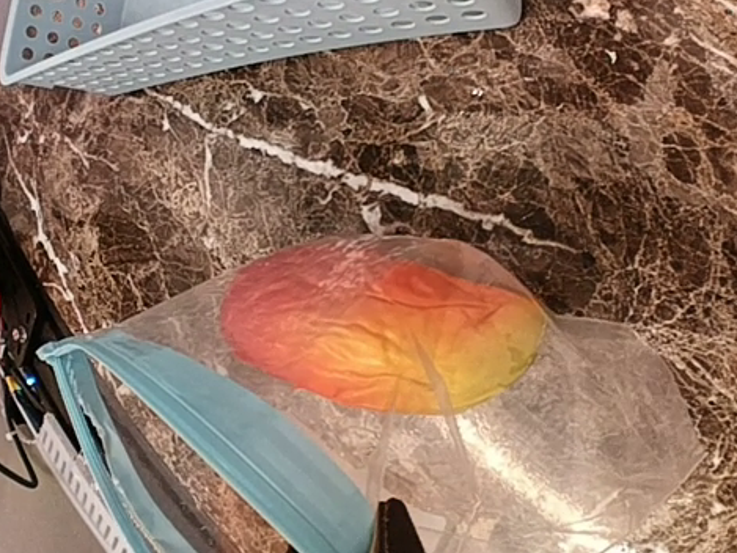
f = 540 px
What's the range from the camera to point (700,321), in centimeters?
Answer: I'd say 17.3 centimeters.
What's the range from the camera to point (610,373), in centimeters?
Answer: I'd say 18.9 centimeters.
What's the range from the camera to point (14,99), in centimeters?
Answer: I'd say 40.1 centimeters.
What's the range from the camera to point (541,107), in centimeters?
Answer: I'd say 19.8 centimeters.
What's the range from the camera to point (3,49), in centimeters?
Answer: I'd say 25.0 centimeters.
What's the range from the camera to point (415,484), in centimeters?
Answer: I'd say 22.7 centimeters.
